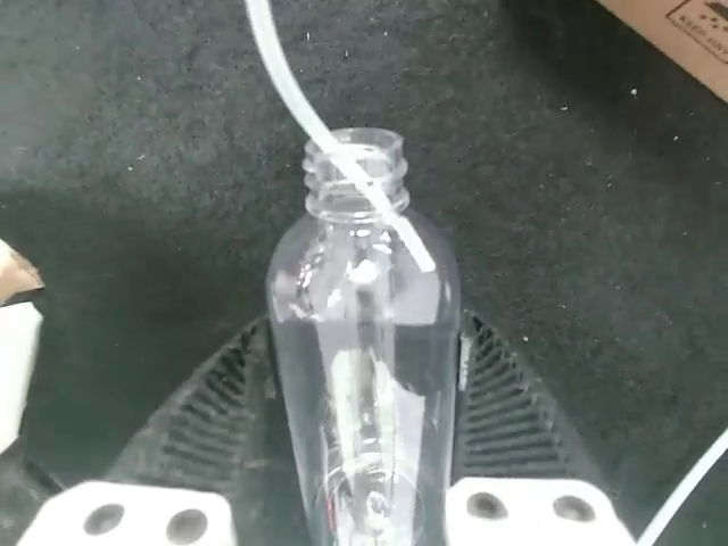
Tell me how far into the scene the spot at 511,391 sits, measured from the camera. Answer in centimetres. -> Maybe 10.2 centimetres.
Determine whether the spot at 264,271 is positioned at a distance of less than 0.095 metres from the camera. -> No.
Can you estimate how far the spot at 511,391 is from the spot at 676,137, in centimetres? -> Close to 11.9 centimetres.
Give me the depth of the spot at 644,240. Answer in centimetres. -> It's 17.0 centimetres away.
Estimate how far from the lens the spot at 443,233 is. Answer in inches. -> 6.8 inches, roughly.
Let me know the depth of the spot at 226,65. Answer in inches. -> The spot at 226,65 sits about 6.8 inches away.
